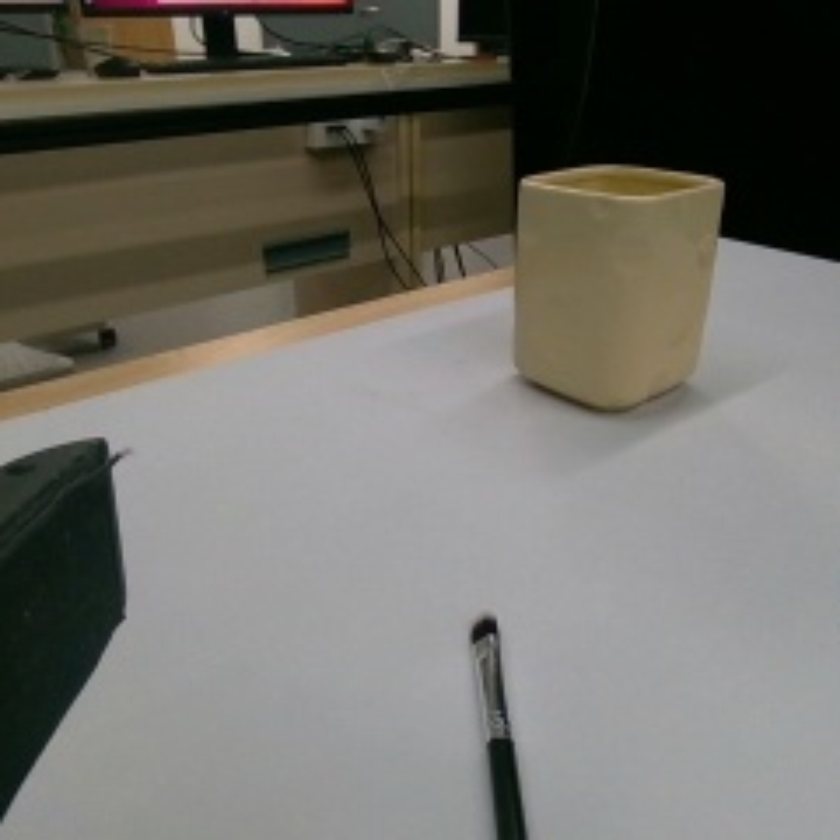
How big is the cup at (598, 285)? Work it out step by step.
True size ≈ 9.9 cm
Opposite edges: (514, 281), (710, 292)
Size in pixels = √((710 - 514)² + (292 - 281)²) = 196 px
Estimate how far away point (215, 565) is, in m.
0.288
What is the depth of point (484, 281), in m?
0.671
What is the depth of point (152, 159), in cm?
139.8
